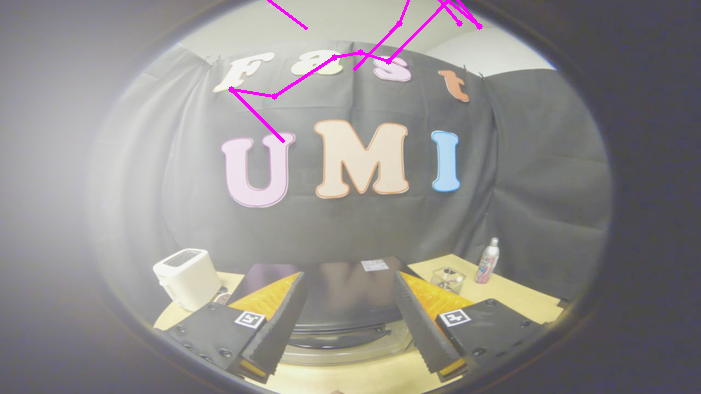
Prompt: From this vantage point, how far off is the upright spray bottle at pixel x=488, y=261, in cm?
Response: approximately 44.6 centimetres

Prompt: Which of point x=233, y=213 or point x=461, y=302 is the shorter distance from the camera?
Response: point x=461, y=302

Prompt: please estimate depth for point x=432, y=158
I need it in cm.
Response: approximately 67.6 centimetres

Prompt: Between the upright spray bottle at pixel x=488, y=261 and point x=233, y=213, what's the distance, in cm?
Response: approximately 92.3 centimetres

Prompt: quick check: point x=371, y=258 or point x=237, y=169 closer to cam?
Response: point x=237, y=169

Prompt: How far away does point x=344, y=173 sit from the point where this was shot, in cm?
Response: approximately 62.0 centimetres

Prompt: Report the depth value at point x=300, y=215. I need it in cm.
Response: approximately 61.3 centimetres

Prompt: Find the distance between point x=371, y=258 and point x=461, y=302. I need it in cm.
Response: approximately 63.4 centimetres

